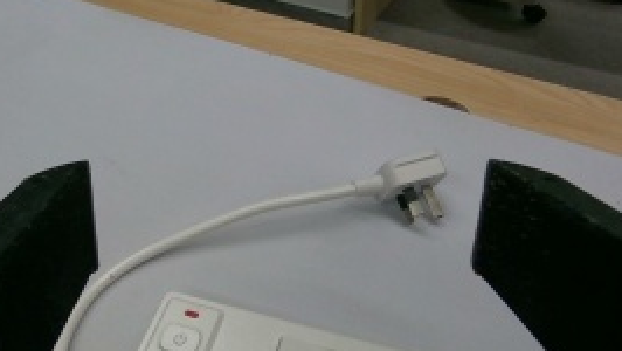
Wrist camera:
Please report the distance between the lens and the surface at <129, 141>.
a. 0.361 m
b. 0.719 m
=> a
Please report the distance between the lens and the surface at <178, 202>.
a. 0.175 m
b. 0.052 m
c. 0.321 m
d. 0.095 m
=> c
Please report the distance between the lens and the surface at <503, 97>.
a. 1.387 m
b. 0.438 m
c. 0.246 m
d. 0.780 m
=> b
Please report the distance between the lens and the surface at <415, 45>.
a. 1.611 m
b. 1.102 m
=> a
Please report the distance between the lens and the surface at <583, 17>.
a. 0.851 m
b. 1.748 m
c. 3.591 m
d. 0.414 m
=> b
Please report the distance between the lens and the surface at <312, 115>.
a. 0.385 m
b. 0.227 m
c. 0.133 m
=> a
